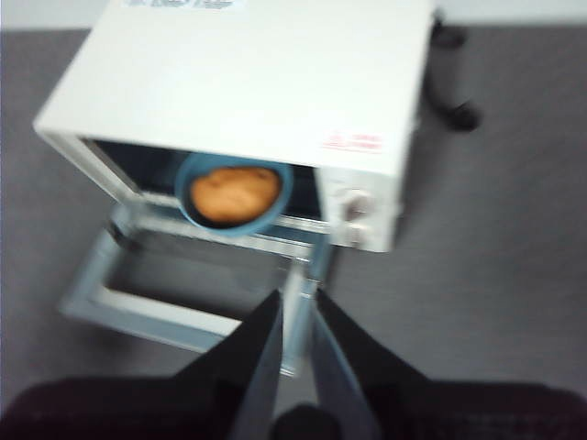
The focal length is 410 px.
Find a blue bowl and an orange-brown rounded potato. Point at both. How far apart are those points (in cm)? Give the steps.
Blue bowl: at (200, 164), depth ≈ 43.6 cm
Orange-brown rounded potato: at (231, 194), depth ≈ 41.5 cm
Offset across the image ≈ 4.9 cm
Depth offset = 43.6 - 41.5 = 2.1 cm
Straight-line distance = √(offset across the image² + depth offset²) = √(4.9² + 2.1²) = 5.3 cm
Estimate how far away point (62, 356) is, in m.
0.510
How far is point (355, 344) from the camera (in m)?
0.094
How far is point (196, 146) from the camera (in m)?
0.366
